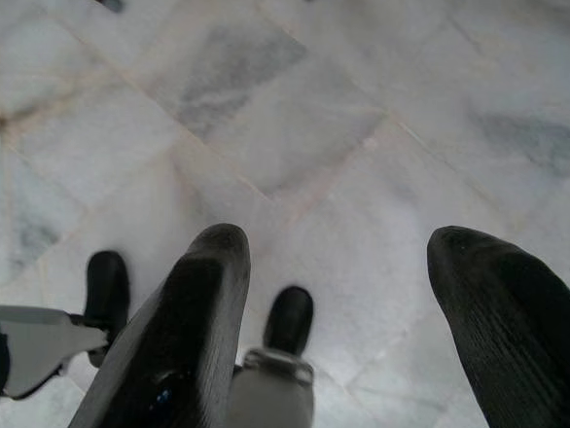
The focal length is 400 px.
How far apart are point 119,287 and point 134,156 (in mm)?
234

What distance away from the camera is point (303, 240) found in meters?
0.659

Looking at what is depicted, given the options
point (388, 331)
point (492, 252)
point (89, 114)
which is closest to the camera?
point (492, 252)

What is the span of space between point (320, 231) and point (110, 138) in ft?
1.375

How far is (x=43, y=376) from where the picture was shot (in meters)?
0.433

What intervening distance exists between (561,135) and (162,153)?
674mm

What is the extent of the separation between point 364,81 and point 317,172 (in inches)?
7.08

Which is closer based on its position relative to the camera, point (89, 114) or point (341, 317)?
point (341, 317)

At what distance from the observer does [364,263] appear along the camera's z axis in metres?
0.645

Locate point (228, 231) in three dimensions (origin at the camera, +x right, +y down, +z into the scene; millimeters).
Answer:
(-14, 4, 98)

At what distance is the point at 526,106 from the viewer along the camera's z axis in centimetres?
65.0

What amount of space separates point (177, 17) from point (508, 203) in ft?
2.197

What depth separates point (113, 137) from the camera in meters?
0.716

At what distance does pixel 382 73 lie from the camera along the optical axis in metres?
0.677

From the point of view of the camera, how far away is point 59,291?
27.30 inches

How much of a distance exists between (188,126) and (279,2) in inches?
11.12

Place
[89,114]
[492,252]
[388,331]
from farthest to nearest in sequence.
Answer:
1. [89,114]
2. [388,331]
3. [492,252]

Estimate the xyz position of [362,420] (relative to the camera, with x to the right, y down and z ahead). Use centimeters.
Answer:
(12.2, 32.8, 62.2)

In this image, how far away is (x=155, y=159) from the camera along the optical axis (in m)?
0.703

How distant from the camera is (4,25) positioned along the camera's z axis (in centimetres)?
79.0

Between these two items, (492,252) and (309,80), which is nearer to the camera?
(492,252)

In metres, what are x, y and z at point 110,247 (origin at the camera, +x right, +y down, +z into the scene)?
(-0.310, 0.060, 0.693)

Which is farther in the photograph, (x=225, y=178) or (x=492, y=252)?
(x=225, y=178)
